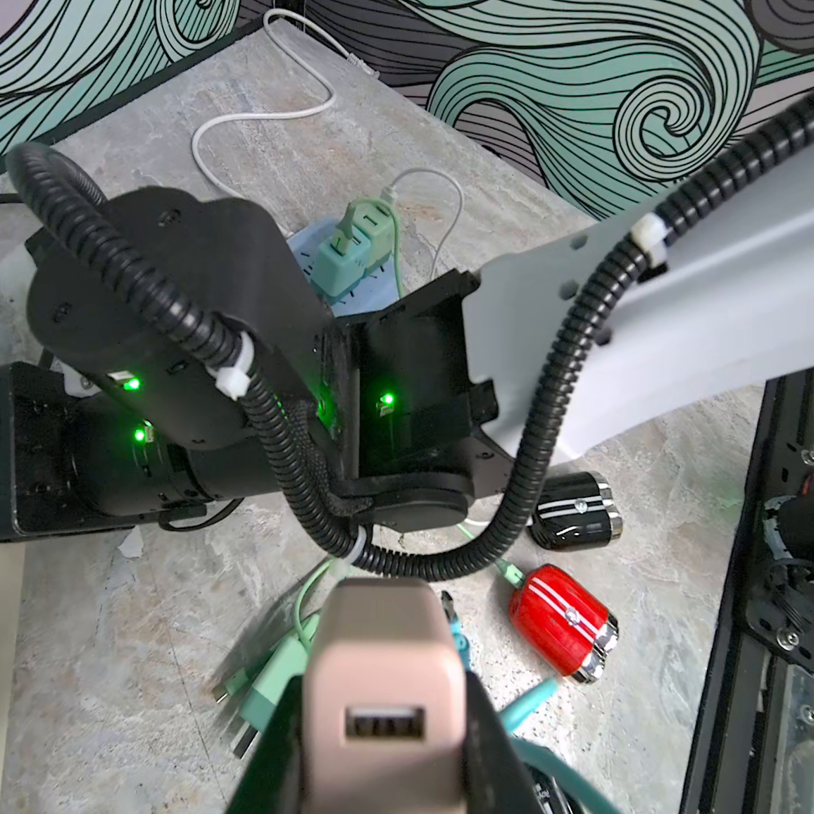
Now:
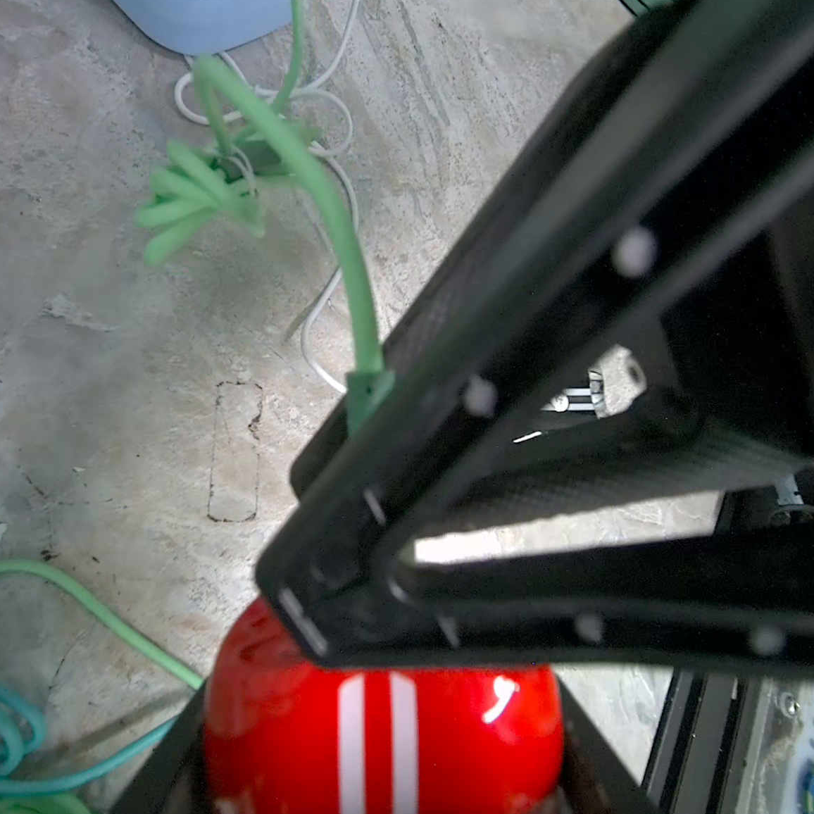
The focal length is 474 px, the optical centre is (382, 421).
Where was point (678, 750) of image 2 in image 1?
[714, 745]
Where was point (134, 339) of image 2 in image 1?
hidden
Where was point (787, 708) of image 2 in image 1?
[807, 717]
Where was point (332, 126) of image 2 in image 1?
hidden
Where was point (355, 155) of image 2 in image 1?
hidden
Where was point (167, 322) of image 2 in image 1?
hidden
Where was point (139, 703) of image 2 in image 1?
hidden
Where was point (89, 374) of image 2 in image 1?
hidden
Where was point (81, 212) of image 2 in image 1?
hidden
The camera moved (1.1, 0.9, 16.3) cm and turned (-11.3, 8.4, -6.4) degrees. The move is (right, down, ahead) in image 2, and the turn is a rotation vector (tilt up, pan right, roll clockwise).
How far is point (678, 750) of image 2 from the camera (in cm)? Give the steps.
In image 1: (714, 745)
Lens distortion: small, but non-square pixels can throw off triangulation
Depth by eye ≈ 23.8 cm
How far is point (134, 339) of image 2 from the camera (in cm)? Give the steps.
In image 1: hidden, so can't triangulate
Depth by eye ≈ 18.8 cm
